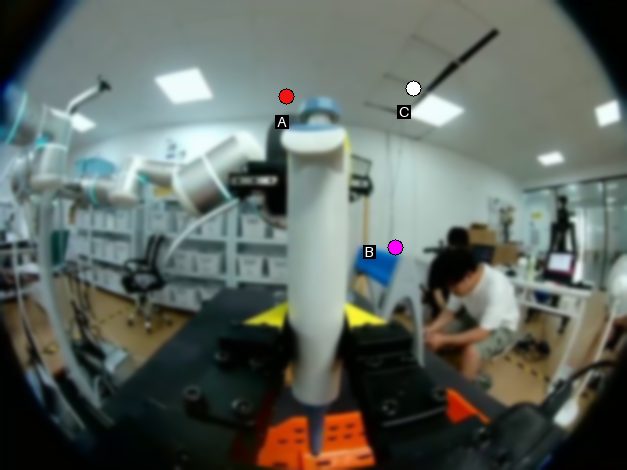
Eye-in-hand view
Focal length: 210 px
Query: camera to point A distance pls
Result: 210 centimeters.
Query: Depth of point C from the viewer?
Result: 167 centimeters.
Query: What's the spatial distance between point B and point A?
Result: 248 centimeters.
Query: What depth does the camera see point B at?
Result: 285 centimeters.
